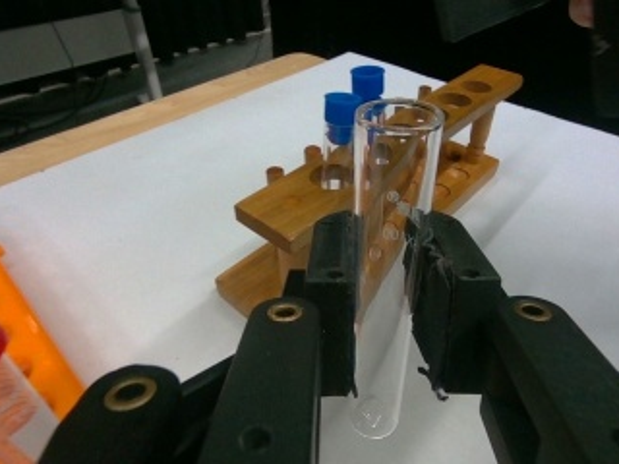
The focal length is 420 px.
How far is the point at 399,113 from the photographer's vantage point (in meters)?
0.064

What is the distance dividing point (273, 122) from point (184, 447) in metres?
0.388

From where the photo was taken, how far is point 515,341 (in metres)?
0.061

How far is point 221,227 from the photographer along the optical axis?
30.6cm

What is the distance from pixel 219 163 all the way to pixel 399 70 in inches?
11.36

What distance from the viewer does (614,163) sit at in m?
0.361

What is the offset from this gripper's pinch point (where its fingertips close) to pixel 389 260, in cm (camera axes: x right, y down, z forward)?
(-0.4, -0.2, -3.4)

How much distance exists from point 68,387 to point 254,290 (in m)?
0.100

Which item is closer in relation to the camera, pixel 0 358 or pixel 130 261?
pixel 0 358

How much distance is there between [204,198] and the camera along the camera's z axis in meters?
0.333

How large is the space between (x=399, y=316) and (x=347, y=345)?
0.014 m

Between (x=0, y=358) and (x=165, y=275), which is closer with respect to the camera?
(x=0, y=358)

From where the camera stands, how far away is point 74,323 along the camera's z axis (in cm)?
24.7

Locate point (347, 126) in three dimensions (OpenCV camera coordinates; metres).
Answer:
(0.017, -0.046, 0.184)

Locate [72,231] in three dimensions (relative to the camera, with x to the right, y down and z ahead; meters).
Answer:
(-0.165, -0.001, 0.307)

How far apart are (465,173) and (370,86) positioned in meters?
0.168

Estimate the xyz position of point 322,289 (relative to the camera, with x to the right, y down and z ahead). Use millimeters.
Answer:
(2, 10, 76)

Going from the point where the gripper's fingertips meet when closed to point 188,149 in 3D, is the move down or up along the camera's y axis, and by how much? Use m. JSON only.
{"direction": "up", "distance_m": 0.082}

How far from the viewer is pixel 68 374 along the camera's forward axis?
17.4cm

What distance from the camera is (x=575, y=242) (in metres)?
0.286

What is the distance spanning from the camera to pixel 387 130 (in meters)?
0.060

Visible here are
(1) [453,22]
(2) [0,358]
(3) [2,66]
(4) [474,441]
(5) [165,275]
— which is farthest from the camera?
(3) [2,66]

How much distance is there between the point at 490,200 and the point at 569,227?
6.1 cm

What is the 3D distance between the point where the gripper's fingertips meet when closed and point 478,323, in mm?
42

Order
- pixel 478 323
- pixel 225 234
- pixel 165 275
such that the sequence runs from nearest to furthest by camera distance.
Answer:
pixel 478 323
pixel 165 275
pixel 225 234

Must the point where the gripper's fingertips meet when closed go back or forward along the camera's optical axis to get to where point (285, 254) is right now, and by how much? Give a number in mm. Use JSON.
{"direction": "forward", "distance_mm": 88}

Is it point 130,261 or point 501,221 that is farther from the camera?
point 501,221
